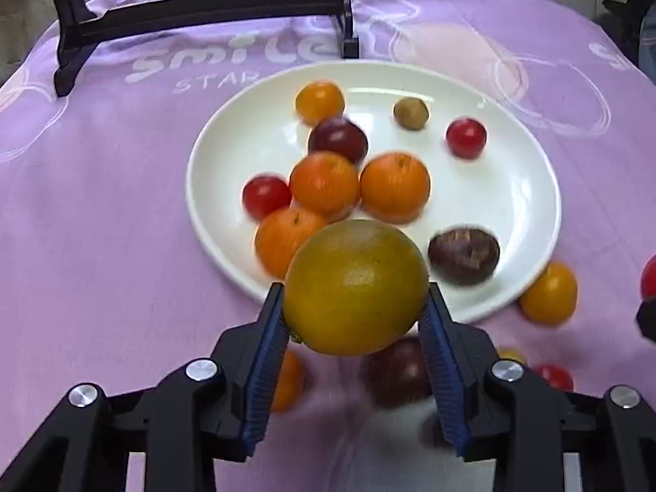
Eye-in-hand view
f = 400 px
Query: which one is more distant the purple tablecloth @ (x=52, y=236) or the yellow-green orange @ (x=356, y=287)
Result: The purple tablecloth
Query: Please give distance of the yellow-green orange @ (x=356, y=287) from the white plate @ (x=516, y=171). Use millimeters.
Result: 238 mm
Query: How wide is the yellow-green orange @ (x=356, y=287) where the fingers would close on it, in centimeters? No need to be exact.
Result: 4 cm
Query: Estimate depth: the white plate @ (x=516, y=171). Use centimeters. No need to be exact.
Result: 30 cm
